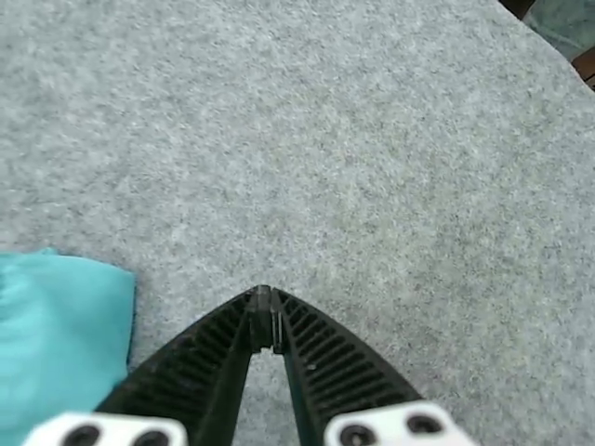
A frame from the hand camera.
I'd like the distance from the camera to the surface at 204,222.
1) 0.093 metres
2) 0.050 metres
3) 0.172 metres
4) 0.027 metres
3
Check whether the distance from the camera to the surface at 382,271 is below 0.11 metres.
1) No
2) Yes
1
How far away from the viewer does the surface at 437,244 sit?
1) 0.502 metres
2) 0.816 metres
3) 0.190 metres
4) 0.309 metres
3
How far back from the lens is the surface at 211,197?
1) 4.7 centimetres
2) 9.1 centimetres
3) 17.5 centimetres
3
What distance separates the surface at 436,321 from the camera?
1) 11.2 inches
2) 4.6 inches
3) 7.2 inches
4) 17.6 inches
3
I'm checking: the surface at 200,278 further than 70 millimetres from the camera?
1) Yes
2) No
1
